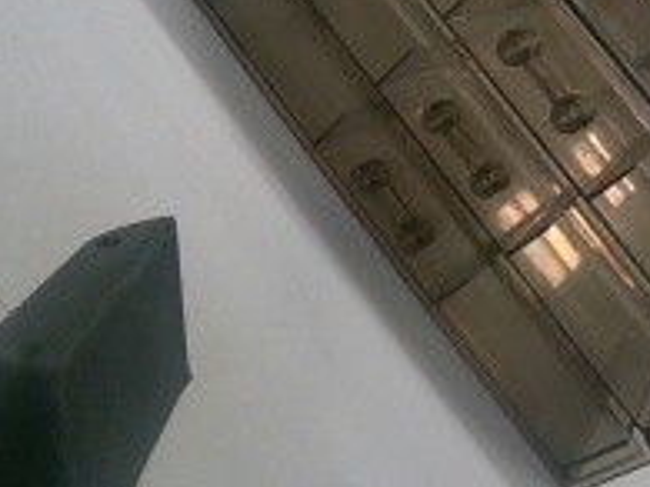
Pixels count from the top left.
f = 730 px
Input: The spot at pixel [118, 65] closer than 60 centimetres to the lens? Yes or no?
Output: yes
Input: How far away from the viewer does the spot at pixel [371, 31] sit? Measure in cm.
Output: 23.6 centimetres
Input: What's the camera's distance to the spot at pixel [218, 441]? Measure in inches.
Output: 7.2 inches
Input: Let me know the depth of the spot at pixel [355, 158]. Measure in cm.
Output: 25.4 centimetres
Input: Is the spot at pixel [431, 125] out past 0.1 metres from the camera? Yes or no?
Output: yes
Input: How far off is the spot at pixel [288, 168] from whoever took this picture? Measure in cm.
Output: 25.3 centimetres
